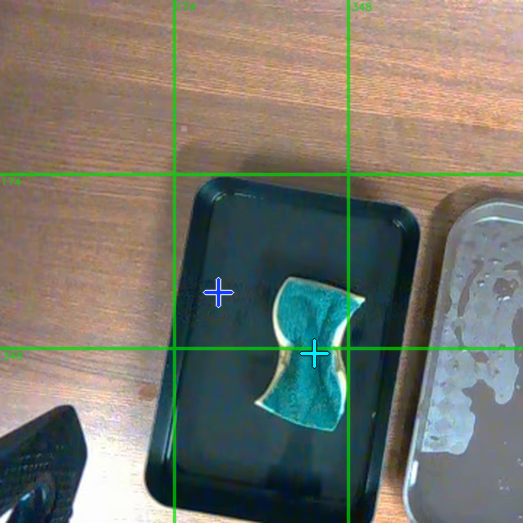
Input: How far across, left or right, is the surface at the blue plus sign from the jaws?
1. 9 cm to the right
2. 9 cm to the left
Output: 2. 9 cm to the left
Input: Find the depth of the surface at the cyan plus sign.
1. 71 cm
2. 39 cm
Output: 2. 39 cm
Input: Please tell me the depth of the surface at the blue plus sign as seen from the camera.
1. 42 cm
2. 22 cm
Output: 1. 42 cm
